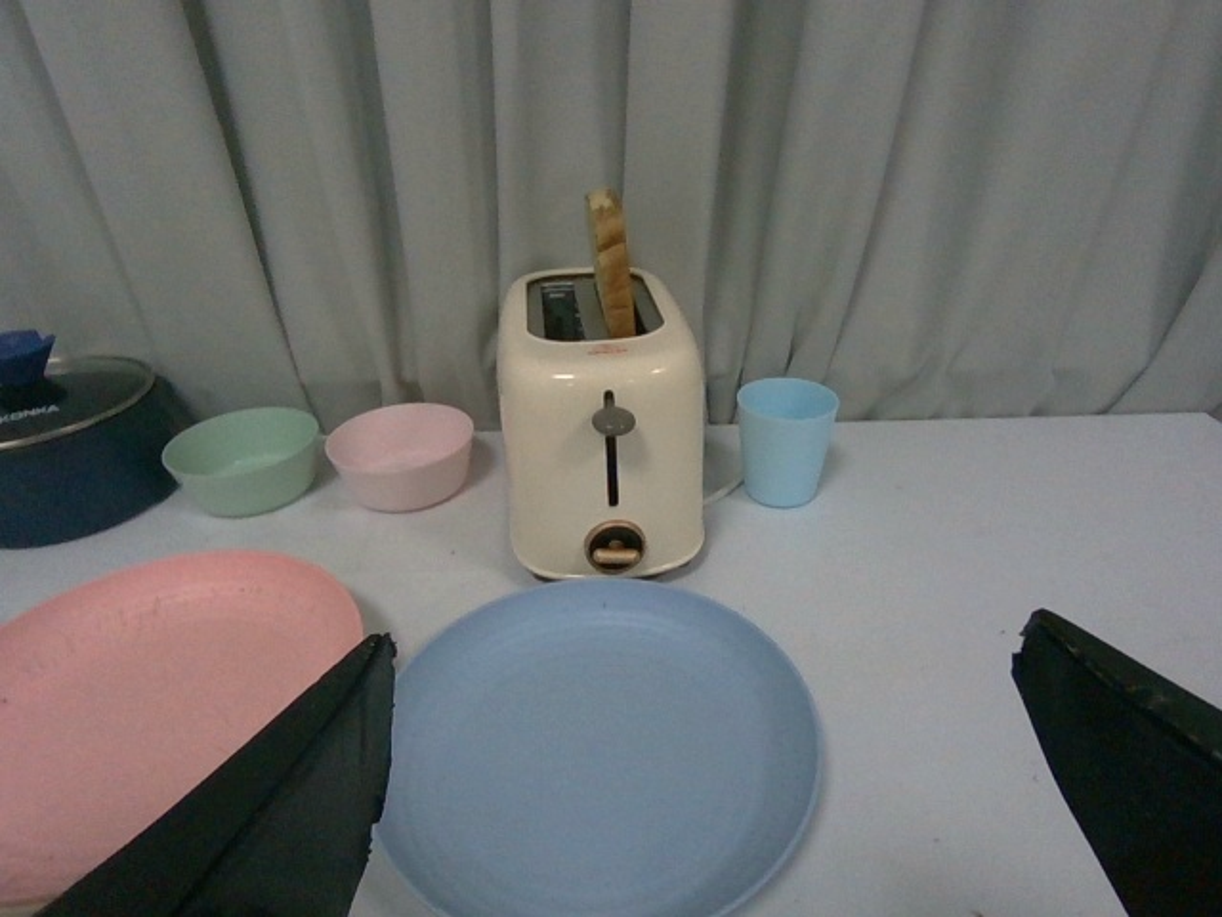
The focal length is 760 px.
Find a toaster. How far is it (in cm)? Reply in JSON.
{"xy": [600, 409], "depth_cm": 45.1}
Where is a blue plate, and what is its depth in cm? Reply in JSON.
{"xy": [608, 744], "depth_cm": 40.5}
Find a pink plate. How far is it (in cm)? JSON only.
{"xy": [149, 669], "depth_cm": 46.3}
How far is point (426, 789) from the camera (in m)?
0.38
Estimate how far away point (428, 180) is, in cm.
58.3
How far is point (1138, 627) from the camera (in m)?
0.48
